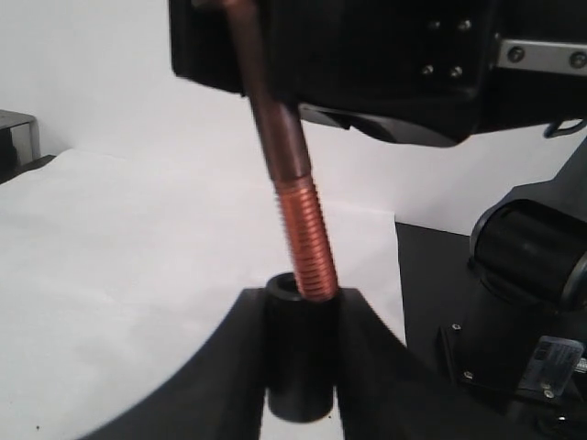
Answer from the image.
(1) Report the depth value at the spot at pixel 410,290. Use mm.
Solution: 560 mm
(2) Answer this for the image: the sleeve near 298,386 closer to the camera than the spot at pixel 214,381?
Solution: No
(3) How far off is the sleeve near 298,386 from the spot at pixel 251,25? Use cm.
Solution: 8 cm
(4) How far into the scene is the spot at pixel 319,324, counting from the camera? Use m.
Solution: 0.10 m
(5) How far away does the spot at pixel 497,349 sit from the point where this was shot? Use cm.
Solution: 41 cm
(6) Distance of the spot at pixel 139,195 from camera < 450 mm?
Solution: No
